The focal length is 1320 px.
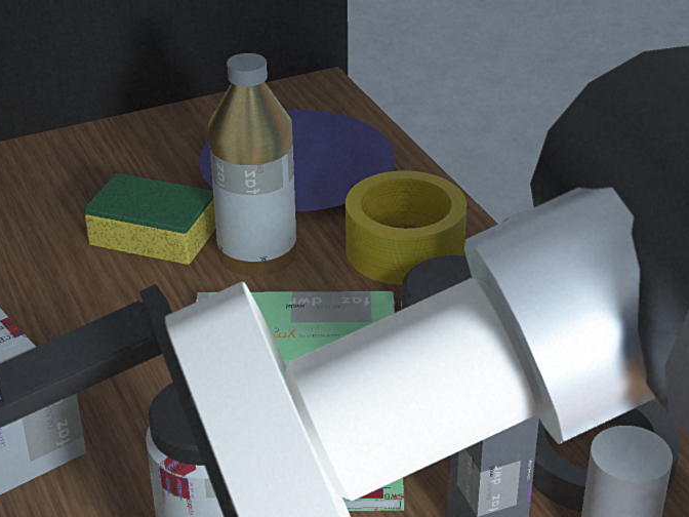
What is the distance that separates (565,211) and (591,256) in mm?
19

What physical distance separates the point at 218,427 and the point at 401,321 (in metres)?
0.06

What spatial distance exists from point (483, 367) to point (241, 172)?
685 millimetres

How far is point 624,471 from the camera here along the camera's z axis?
78.5 centimetres

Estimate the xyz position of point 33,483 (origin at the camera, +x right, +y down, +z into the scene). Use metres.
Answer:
(-0.211, 0.153, 0.901)

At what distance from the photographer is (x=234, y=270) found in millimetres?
1095

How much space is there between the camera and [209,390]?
37.6 centimetres

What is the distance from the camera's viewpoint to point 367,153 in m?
1.23

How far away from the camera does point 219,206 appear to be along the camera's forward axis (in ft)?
3.50

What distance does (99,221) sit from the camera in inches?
43.63

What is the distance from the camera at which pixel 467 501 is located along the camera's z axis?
823 mm

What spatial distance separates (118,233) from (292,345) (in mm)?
203

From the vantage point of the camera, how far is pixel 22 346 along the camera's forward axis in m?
0.93

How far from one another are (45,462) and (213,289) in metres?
0.23

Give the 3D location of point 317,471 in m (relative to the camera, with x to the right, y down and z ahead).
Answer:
(-0.007, 0.058, 0.359)

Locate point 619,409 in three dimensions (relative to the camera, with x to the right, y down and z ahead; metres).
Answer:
(0.078, 0.043, 0.374)

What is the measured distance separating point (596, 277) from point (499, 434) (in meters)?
0.43

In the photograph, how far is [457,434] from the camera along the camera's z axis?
37.3cm
